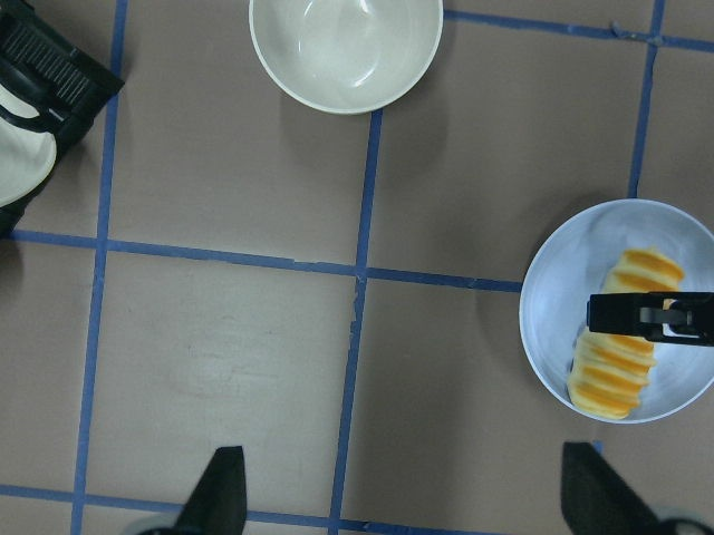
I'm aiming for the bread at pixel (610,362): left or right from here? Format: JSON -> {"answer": "right"}
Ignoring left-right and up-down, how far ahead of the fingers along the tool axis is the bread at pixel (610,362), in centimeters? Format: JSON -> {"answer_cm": 28.0}
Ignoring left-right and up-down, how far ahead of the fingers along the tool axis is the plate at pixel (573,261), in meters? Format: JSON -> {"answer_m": 0.326}
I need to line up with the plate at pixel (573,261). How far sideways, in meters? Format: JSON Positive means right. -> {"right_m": 0.183}
